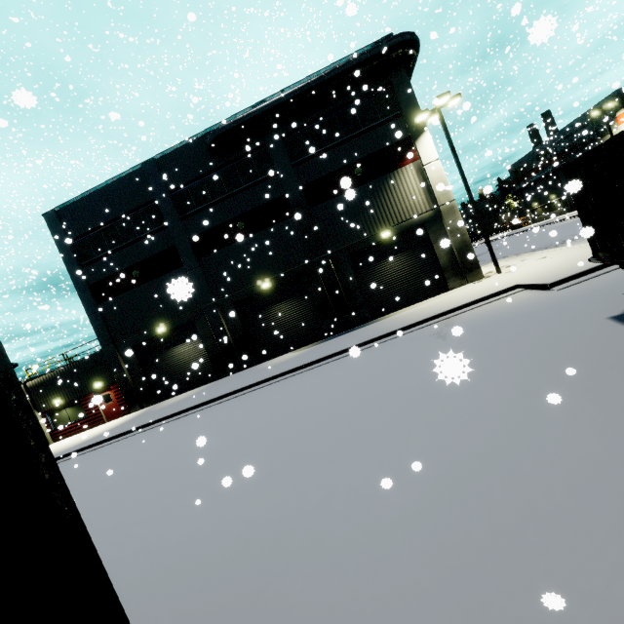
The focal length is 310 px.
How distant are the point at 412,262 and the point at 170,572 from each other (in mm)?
18215

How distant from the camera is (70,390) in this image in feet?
74.1

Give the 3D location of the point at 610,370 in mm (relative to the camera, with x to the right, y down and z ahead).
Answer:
(5025, 992, 5246)

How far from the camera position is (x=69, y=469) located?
14000 millimetres

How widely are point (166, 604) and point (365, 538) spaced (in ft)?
9.24

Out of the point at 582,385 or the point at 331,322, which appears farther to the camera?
the point at 331,322

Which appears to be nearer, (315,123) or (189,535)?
(189,535)

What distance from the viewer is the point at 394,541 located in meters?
3.68

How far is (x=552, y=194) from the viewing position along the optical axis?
48.0 meters

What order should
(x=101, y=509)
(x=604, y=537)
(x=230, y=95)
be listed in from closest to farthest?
1. (x=604, y=537)
2. (x=101, y=509)
3. (x=230, y=95)

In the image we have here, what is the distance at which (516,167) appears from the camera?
53250 mm

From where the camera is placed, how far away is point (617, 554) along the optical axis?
2.69 meters

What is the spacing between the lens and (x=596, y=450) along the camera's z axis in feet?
12.5

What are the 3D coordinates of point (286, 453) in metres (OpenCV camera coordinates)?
(-0.58, 3.19, 7.02)

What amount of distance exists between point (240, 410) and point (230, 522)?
6.96m

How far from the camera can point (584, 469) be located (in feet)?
11.8

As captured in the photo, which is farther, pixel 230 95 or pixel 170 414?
pixel 170 414

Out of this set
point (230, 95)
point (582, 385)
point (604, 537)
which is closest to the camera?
point (604, 537)

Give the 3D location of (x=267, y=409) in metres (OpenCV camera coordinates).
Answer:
(-1.55, 3.41, 10.87)

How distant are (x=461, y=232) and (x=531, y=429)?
16088 millimetres

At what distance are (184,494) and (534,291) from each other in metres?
13.6

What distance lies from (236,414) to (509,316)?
10234mm

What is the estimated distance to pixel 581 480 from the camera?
3.49 metres
